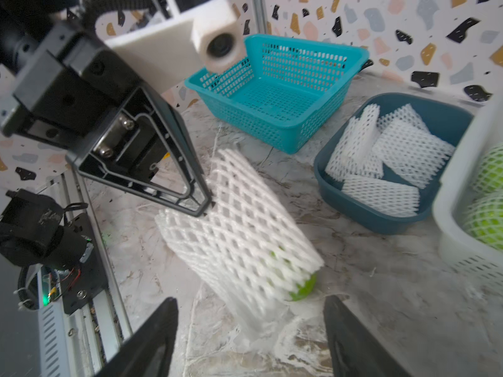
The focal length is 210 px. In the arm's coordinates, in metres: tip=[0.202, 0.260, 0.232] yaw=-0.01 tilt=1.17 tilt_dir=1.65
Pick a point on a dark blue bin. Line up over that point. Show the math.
Dark blue bin: pixel (448, 119)
Spot straight below the gripper: (258, 314)
Offset right in the picture ~ 0.291 m
Offset up in the picture ~ 0.281 m
Picture right, in the arm's axes = (cos(yaw), sin(yaw)) = (cos(-0.01), sin(-0.01)) = (1.000, -0.010)
Picture up, in the arm's axes = (-sin(yaw), cos(yaw)) = (0.010, 1.000)
Move = offset right * picture right + offset up * picture up = 0.291 * (1.000, -0.010) + 0.281 * (0.010, 1.000) = (0.294, 0.278) m
Goal = tip + move = (0.202, 0.260) + (0.294, 0.278) = (0.496, 0.538) m
Distance to move = sqrt(0.294**2 + 0.278**2) = 0.405 m
Lined up to begin with (within 0.02 m)? 0.405 >= 0.02, so no
